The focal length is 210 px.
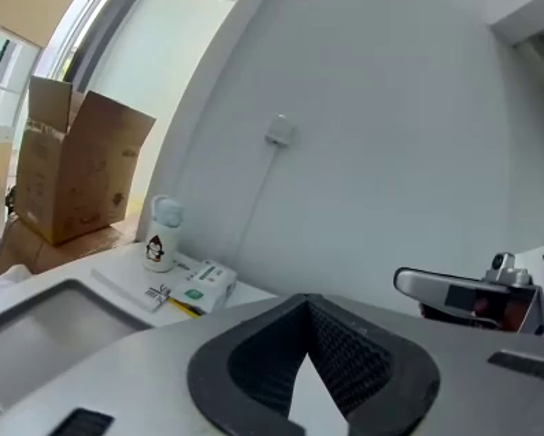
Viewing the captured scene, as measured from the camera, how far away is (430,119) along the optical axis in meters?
0.618

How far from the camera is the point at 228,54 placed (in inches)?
23.46

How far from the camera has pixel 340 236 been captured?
2.355 ft

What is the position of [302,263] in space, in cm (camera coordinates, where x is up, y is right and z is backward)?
(-16.7, 10.7, -73.9)

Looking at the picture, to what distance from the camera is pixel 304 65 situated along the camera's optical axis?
2.000 ft

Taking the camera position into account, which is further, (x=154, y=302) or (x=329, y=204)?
(x=329, y=204)

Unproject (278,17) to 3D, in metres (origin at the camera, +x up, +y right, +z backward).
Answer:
(0.744, 0.002, -0.571)

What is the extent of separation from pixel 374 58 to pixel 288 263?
0.843 metres

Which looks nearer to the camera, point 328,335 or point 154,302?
point 328,335

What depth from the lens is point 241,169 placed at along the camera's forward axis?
0.691m

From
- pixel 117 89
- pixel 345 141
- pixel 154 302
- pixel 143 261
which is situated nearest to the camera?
pixel 154 302

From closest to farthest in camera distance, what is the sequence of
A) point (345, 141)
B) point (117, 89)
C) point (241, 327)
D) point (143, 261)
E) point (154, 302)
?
point (241, 327)
point (154, 302)
point (143, 261)
point (345, 141)
point (117, 89)

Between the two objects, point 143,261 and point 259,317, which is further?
point 143,261

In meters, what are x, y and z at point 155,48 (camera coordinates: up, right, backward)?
(0.912, -0.682, -0.875)

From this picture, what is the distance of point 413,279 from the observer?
0.167 metres

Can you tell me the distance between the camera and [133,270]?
1.573 feet

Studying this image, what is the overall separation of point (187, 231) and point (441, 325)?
0.768 m

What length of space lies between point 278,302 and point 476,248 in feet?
3.753

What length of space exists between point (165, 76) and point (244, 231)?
92.4 centimetres

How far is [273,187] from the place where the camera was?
0.698 m

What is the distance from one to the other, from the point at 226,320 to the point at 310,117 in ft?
2.293

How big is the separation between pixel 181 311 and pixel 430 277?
471mm

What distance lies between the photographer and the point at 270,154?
67.8cm
